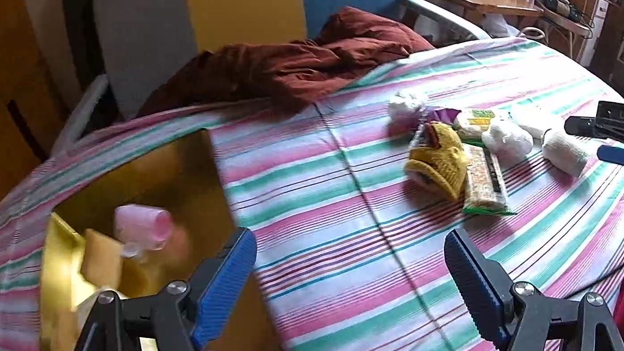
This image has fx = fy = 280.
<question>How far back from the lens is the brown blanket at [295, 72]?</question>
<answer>37.4 centimeters</answer>
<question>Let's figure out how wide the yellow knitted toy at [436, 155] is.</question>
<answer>6.2 centimeters</answer>
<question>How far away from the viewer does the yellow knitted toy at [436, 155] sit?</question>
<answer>26.3 centimeters</answer>
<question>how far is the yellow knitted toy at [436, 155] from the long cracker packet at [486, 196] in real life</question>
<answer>6.6 centimeters</answer>
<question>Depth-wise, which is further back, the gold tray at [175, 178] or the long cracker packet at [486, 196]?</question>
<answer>the gold tray</answer>
